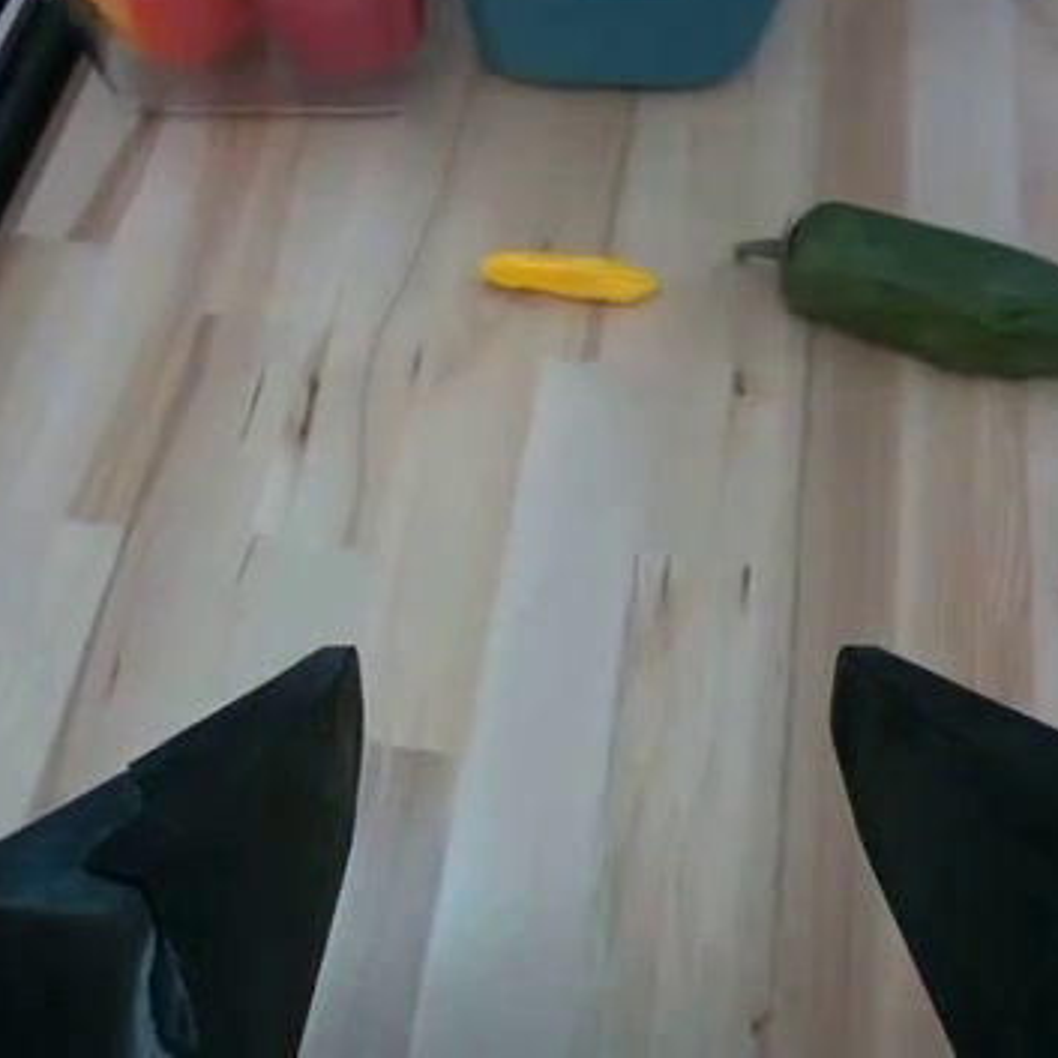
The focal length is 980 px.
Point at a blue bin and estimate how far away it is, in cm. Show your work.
Position in the image: (576, 34)
Opposite edges: (478, 34), (762, 34)
Size in the image = 762 - 478 = 284 px
Actual size ≈ 11.4 cm
Distance = focal length * actual size / size in the image = 980 * 11.4 / 284 = 39.3 cm
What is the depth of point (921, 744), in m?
0.086
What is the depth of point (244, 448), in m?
0.348
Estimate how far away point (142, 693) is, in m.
0.314
